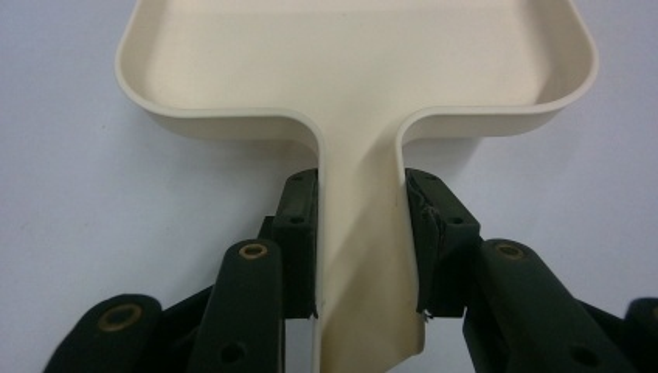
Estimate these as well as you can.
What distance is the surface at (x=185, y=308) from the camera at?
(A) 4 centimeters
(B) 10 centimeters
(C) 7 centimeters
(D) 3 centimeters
(C) 7 centimeters
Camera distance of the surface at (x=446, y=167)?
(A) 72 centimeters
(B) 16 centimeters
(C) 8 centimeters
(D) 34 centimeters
(B) 16 centimeters
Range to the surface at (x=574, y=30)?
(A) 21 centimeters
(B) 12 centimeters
(B) 12 centimeters
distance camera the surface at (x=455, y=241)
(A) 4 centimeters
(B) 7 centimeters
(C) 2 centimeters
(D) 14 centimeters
(B) 7 centimeters
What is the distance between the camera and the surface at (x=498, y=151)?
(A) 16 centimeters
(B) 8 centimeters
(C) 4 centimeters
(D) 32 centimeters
(A) 16 centimeters
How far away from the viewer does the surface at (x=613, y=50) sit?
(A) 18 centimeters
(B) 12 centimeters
(A) 18 centimeters
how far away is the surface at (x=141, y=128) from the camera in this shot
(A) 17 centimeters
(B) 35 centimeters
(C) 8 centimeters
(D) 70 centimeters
(A) 17 centimeters
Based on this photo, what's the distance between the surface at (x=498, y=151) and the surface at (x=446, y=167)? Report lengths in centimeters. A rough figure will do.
3 centimeters
